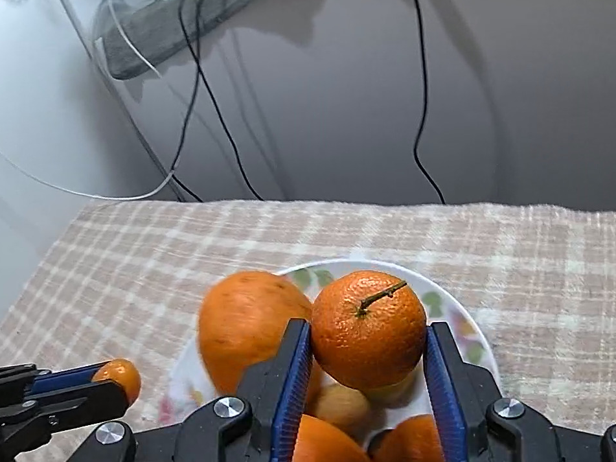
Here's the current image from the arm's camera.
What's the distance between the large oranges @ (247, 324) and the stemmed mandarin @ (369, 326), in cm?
Between the large oranges @ (247, 324) and the stemmed mandarin @ (369, 326), the distance is 7.0 cm.
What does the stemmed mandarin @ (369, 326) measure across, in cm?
The stemmed mandarin @ (369, 326) is roughly 3.6 cm across.
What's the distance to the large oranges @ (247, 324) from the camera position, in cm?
Seen from the camera, the large oranges @ (247, 324) lies at a depth of 15.6 cm.
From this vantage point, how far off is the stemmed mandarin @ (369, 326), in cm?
From the viewpoint of this photo, the stemmed mandarin @ (369, 326) is 10.8 cm away.
